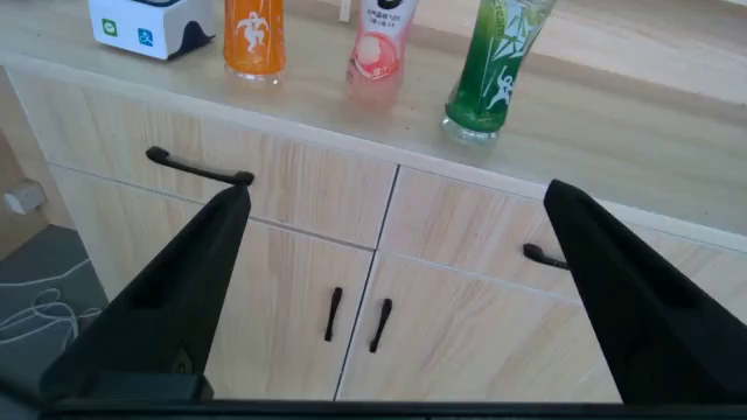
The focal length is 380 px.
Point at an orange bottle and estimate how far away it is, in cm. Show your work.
Pixel: (253, 34)
Edge pixels: (224, 40), (284, 40)
Apparent span = 284 - 224 = 60 px
Physical span ≈ 6.3 cm
Depth = focal length × physical span / apparent span = 380 × 6.3 / 60 = 39.9 cm
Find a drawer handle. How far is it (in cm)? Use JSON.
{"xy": [200, 169], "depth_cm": 46.1}
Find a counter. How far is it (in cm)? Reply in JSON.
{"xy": [654, 111], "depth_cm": 62.3}
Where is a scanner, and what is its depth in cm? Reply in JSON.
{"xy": [147, 27], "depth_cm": 42.4}
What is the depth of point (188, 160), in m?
0.46
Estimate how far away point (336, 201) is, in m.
0.46
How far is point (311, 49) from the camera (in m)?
0.56
